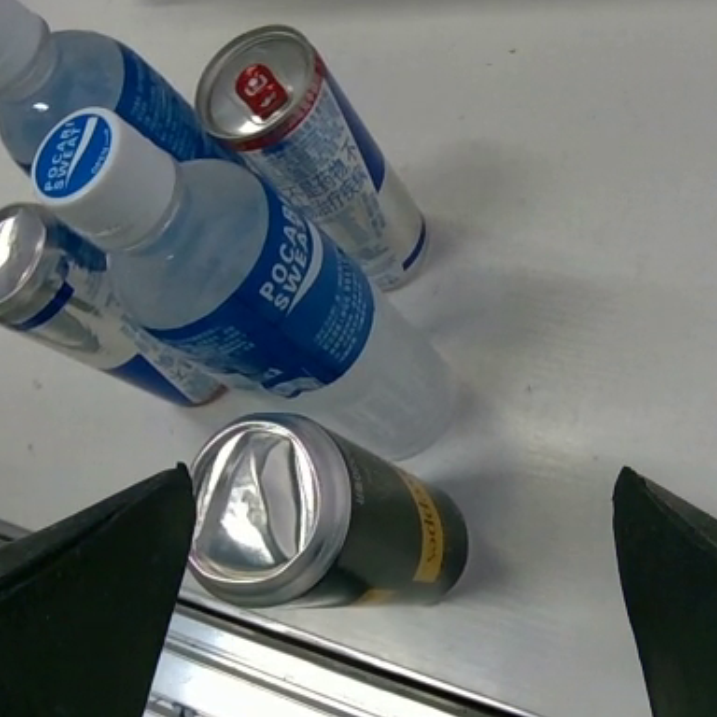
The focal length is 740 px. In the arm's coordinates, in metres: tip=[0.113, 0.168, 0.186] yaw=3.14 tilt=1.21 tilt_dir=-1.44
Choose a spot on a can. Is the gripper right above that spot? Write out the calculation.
Can: at (271, 99)
Where the gripper would land: (564, 570)
Gap right in the image ~ -0.075 m
Gap up in the image ~ 0.162 m
Image right, in the arm's axes = (cos(yaw), sin(yaw)) = (cos(3.14), sin(3.14)) = (-1.000, 0.002)
Image up, in the arm's axes = (-sin(yaw), cos(yaw)) = (-0.002, -1.000)
Move = gap right * image right + gap up * image up = -0.075 * (-1.000, 0.002) + 0.162 * (-0.002, -1.000) = (0.075, -0.162) m
New position = tip + move = (0.113, 0.168) + (0.075, -0.162) = (0.188, 0.006) m
Length of the move = sqrt(0.075**2 + (-0.162)**2) = 0.179 m
Lined up (within 0.02 m)? 0.179 >= 0.02, so no
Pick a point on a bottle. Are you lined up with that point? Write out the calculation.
Bottle: at (221, 271)
Where the gripper would land: (564, 570)
Gap right in the image ~ -0.063 m
Gap up in the image ~ 0.071 m
Image right, in the arm's axes = (cos(yaw), sin(yaw)) = (cos(3.14), sin(3.14)) = (-1.000, 0.002)
Image up, in the arm's axes = (-sin(yaw), cos(yaw)) = (-0.002, -1.000)
Move = gap right * image right + gap up * image up = -0.063 * (-1.000, 0.002) + 0.071 * (-0.002, -1.000) = (0.063, -0.071) m
New position = tip + move = (0.113, 0.168) + (0.063, -0.071) = (0.176, 0.097) m
Length of the move = sqrt(0.063**2 + (-0.071)**2) = 0.095 m
Lined up (within 0.02 m)? 0.095 >= 0.02, so no
